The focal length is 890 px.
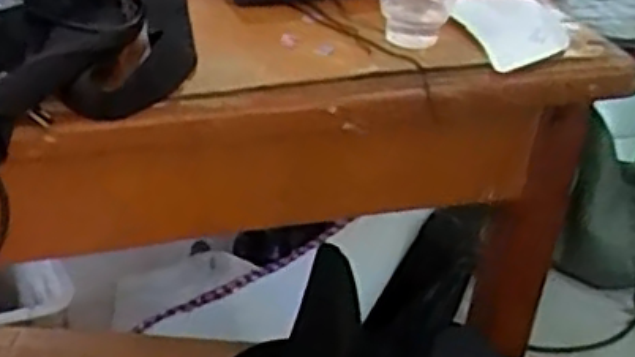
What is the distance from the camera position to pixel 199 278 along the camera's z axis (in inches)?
46.17

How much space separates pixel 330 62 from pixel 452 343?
0.223 meters

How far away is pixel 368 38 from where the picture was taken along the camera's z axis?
623mm

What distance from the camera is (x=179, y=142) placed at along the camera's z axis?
0.550 metres

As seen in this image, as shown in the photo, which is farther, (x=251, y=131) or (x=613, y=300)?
(x=613, y=300)

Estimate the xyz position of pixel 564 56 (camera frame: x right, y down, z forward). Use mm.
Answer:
(166, -82, 626)

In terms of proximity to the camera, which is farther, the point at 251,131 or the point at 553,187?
the point at 553,187

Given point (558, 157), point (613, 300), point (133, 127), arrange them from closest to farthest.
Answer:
1. point (133, 127)
2. point (558, 157)
3. point (613, 300)

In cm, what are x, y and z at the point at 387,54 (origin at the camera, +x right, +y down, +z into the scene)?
(4.6, -8.1, 60.3)

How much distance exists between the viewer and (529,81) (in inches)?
24.16

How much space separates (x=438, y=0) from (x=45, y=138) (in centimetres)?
27.8

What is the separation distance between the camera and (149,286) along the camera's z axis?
1.192 meters

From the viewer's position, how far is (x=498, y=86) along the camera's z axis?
609 millimetres

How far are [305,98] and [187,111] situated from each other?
77 millimetres

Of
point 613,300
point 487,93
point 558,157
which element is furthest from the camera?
point 613,300

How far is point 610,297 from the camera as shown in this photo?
4.260 ft

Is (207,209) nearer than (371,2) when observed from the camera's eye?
Yes

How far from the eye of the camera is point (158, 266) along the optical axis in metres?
1.219

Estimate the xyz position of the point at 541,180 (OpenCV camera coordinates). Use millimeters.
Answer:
(168, 2, 691)

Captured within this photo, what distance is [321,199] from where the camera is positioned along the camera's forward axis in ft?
2.045

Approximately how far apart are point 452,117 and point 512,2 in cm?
13.5

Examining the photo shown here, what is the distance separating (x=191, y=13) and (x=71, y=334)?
0.311m

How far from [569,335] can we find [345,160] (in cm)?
73.6
